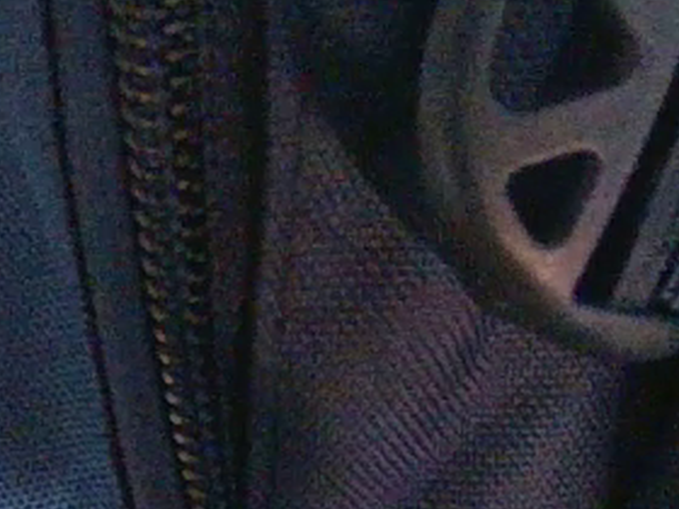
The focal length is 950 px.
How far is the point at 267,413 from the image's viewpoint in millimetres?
81

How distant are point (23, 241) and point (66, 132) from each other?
0.017 metres

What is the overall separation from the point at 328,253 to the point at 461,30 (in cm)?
2.0

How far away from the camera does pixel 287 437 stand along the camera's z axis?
8.3 centimetres

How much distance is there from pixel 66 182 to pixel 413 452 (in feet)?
0.129

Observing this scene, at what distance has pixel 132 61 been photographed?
69 mm

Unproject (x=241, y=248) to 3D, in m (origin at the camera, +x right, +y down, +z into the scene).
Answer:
(-0.008, 0.000, 0.078)

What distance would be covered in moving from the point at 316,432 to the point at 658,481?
1.49 inches

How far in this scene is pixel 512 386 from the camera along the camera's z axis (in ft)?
0.294

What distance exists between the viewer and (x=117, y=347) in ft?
0.249

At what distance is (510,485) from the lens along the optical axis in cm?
9.2

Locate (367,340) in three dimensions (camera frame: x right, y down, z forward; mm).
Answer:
(2, 8, 83)

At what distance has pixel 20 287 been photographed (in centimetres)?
8.6

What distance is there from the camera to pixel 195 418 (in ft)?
0.249
